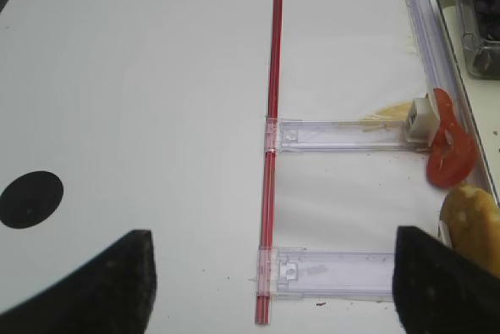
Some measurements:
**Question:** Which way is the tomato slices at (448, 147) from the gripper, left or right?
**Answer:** right

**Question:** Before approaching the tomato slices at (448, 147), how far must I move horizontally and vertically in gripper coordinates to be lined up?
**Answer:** 15.8 cm to the right, 5.3 cm down

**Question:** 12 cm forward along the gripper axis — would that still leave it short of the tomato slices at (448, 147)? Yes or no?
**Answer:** yes

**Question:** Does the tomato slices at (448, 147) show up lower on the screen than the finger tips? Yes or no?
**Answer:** no

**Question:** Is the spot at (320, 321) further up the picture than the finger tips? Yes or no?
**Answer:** no

